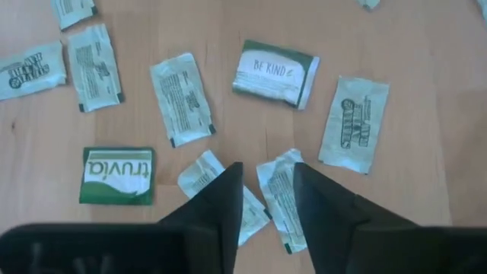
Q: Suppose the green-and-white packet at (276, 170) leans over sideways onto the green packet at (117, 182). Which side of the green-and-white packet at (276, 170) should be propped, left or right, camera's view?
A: Left.
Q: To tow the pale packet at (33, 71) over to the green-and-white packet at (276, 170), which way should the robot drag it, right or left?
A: Right.
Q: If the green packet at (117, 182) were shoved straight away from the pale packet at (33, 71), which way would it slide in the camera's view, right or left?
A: Right.
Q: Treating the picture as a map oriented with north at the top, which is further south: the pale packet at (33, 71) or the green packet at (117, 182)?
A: The green packet.
